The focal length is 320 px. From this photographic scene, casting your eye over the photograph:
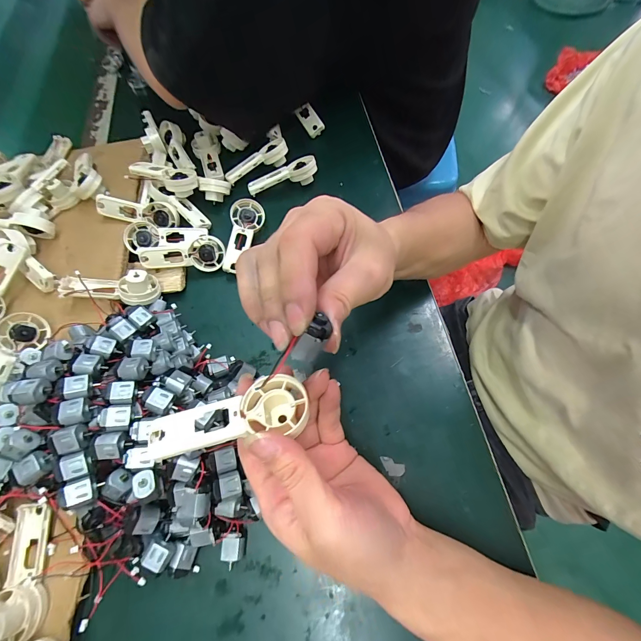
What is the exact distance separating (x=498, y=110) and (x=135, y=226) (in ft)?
8.362

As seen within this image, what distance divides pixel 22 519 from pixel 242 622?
197mm

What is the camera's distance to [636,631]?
7.96 inches

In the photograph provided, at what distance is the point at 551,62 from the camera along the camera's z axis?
6.732ft

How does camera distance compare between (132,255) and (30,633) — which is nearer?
(30,633)

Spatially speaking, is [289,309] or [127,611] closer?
[289,309]

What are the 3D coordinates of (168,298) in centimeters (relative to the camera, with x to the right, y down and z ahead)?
(-17.4, -2.5, 37.0)

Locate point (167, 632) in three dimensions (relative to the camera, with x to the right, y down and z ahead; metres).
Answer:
(-0.120, 0.244, 0.254)

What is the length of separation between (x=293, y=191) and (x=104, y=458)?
0.357 metres

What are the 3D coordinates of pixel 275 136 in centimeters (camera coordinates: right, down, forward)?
(-6.3, -25.7, 45.5)

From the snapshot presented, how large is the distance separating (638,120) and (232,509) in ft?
1.317

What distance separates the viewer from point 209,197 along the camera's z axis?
0.415 metres

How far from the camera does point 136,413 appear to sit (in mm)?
267

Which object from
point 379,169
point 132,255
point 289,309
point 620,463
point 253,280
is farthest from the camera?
point 379,169

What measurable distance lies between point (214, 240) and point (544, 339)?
371mm

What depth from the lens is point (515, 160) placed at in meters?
0.307

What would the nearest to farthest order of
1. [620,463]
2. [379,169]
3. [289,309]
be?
1. [289,309]
2. [620,463]
3. [379,169]

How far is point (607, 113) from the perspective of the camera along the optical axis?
235mm

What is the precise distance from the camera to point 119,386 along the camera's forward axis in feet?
0.857

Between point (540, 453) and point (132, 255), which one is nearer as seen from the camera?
point (540, 453)

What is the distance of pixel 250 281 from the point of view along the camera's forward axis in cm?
17.1

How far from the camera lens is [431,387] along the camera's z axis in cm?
32.9

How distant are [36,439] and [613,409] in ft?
1.423
